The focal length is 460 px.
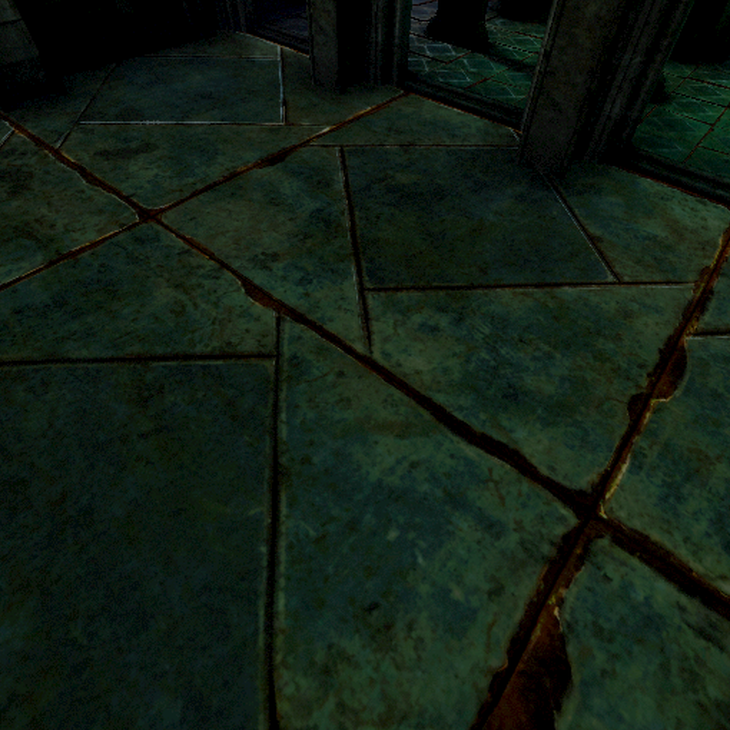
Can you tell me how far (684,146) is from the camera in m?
5.61

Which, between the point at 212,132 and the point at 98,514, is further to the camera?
the point at 212,132

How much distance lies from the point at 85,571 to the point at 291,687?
1.17 m

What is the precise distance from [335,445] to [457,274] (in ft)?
6.10

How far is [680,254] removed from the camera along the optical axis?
13.1ft

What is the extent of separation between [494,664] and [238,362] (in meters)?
2.28

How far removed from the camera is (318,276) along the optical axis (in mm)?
3758

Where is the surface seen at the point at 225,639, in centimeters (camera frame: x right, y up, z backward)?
(-64, -126, -223)

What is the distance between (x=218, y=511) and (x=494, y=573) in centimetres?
150

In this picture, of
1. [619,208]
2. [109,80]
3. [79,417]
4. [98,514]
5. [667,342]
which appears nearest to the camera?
[98,514]

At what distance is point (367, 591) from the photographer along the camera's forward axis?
7.68ft

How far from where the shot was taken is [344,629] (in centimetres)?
225

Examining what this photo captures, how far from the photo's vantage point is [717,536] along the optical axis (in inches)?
98.4

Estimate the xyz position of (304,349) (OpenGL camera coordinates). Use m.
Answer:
(-0.43, 0.12, -3.29)

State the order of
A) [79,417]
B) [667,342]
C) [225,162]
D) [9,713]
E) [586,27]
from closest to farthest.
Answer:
[9,713]
[79,417]
[667,342]
[586,27]
[225,162]

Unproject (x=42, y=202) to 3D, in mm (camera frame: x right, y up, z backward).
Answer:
(-3023, 1538, -4349)

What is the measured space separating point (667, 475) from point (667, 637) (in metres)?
0.89

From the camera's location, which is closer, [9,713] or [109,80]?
[9,713]

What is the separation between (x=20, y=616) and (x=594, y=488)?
301cm

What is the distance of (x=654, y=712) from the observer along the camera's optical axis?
2047 millimetres

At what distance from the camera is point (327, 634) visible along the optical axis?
7.33 feet

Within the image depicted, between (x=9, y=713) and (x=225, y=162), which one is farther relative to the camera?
(x=225, y=162)

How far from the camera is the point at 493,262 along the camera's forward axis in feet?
12.8
